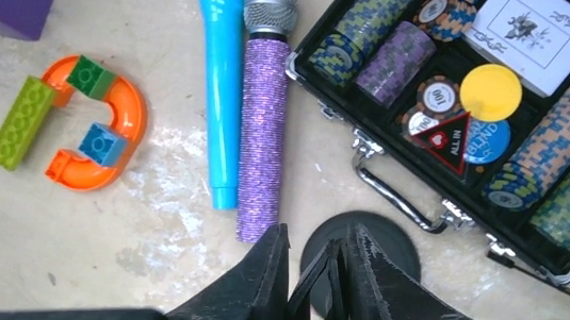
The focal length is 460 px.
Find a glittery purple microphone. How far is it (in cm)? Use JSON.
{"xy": [271, 1], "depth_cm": 40.5}
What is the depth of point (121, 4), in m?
0.481
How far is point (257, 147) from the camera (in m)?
0.415
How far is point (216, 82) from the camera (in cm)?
42.4
